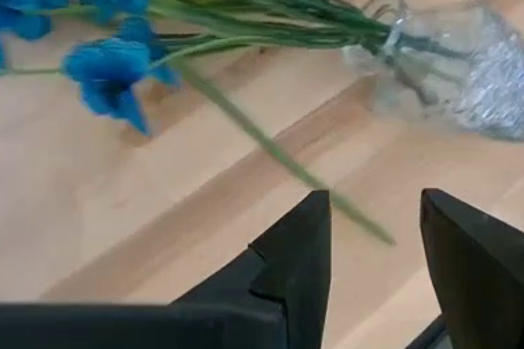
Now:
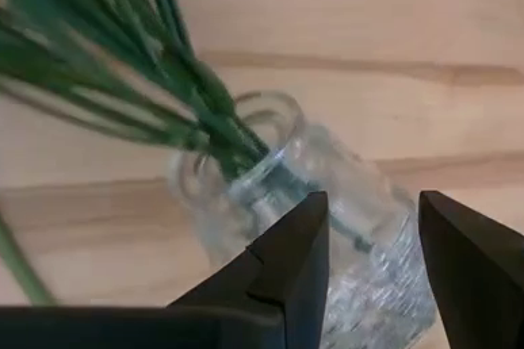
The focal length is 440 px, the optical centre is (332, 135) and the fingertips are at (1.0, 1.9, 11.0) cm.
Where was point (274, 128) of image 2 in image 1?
[391, 12]
